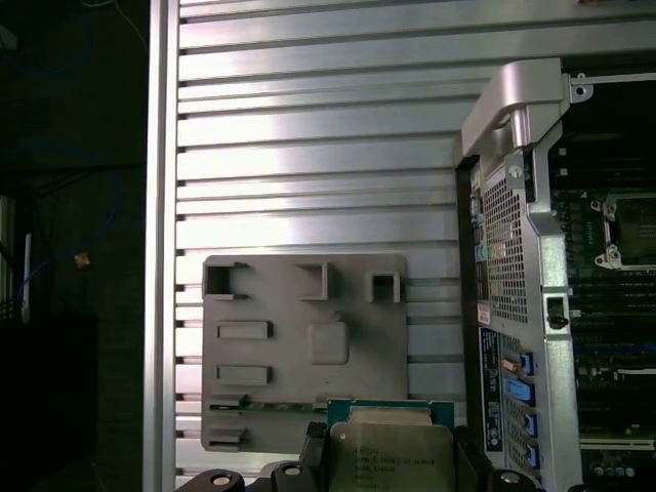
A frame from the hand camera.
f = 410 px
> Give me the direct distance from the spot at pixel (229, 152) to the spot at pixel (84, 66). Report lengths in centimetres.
Around 136.6 centimetres, point to point.
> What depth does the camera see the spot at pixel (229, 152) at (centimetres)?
Estimated at 46.7 centimetres.
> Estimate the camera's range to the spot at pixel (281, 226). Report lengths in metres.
Somewhere near 0.451 metres.
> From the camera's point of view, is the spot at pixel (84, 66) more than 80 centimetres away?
Yes.
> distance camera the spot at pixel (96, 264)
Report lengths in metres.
I'd estimate 1.391 metres.
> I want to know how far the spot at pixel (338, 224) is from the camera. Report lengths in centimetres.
It's about 44.2 centimetres away.
